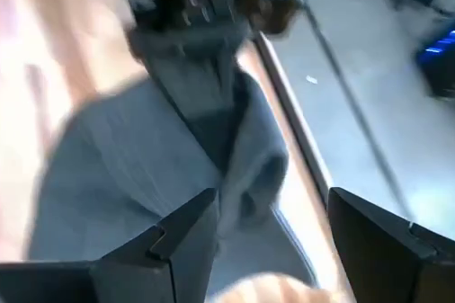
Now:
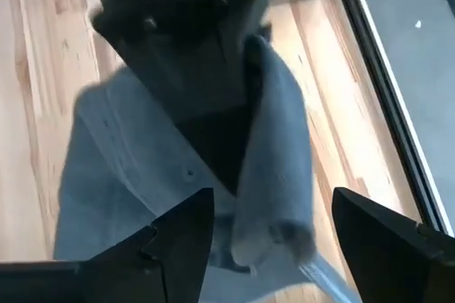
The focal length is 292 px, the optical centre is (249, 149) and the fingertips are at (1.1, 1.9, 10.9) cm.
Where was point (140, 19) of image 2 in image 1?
[174, 47]
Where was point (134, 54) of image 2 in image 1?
[163, 67]
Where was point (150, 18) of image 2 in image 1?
[181, 47]
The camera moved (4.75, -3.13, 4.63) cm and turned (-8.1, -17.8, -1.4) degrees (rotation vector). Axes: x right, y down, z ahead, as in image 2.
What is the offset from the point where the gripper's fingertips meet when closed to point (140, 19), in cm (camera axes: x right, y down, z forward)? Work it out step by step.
In image 1: (174, 47)
Lens distortion: small
Corrected for the turn = (174, 47) rotated by (8.1, 17.8, 1.4) degrees = (268, 1)
Parallax in x = 268 - 140 = 128 px
Pixels from centre = 268 - 249 = 19 px
Depth = (focal length * move right - pixels from centre * move ahead) / parallax = (292 * 4.75 - 19 * 4.63) / 128 = (1387 - 87.97) / 128 = 1299.03 / 128 = 10.1 cm
Right of the camera = (x - centre x) * depth / focal length = (140 - 249) * 10.1 / 292 = -3.8 cm
Down from the camera = (y - centre y) * depth / focal length = (19 - 149) * 10.1 / 292 = -4.5 cm
From the fingertips = (right, down, depth) - fingertips = (-3.8, -4.5, 10.1) - (1.1, 1.9, 10.9) = (-4.9, -6.4, -0.8) cm
Is that point where the fingertips would close? no
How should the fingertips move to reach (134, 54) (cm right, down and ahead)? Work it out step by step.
In image 1: (163, 67)
Lens distortion: small
Corrected for the turn = (163, 67) rotated by (8.1, 17.8, 1.4) degrees = (257, 23)
Parallax in x = 257 - 134 = 123 px
Pixels from centre = 257 - 249 = 8 px
Depth = (focal length * move right - pixels from centre * move ahead) / parallax = (292 * 4.75 - 8 * 4.63) / 123 = (1387 - 37.04) / 123 = 1349.96 / 123 = 11.0 cm
Right of the camera = (x - centre x) * depth / focal length = (134 - 249) * 11.0 / 292 = -4.3 cm
Down from the camera = (y - centre y) * depth / focal length = (54 - 149) * 11.0 / 292 = -3.6 cm
From the fingertips = (right, down, depth) - fingertips = (-4.3, -3.6, 11.0) - (1.1, 1.9, 10.9) = (-5.4, -5.5, 0.1) cm
Is that point where the fingertips would close? no
